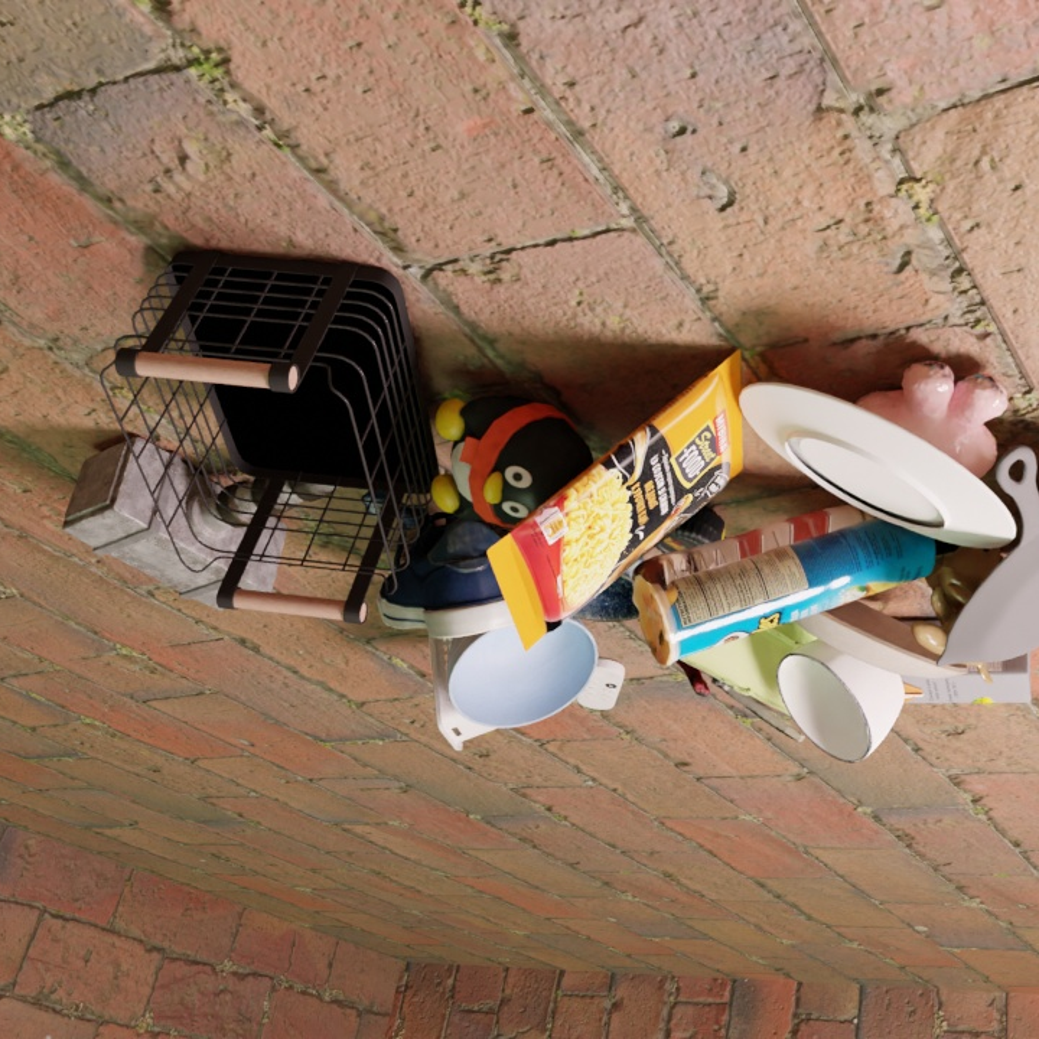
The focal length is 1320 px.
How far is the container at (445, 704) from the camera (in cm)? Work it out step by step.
Edge pixels: (446, 638), (461, 750)
Physical span: about 11.7 cm
Span in pixels = sqrt((461 - 446)^2 + (750 - 638)^2) = 113 px
Depth = focal length * physical span / span in pixels = 1320 * 11.7 / 113 = 136.7 cm
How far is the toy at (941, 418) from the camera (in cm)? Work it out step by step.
Edge pixels: (864, 396), (989, 470)
Physical span: about 9.8 cm
Span in pixels = sqrt((989 - 864)^2 + (470 - 396)^2) = 145 px
Depth = focal length * physical span / span in pixels = 1320 * 9.8 / 145 = 89.2 cm
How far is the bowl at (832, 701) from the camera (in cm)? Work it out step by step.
Edge pixels: (777, 667), (896, 720)
Physical span: about 11.7 cm
Span in pixels = sqrt((896 - 777)^2 + (720 - 667)^2) = 130 px
Depth = focal length * physical span / span in pixels = 1320 * 11.7 / 130 = 118.8 cm
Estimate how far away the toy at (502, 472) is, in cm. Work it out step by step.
Edge pixels: (436, 449), (589, 449)
Physical span: about 11.1 cm
Span in pixels = 589 - 436 = 153 px
Depth = focal length * physical span / span in pixels = 1320 * 11.1 / 153 = 95.8 cm
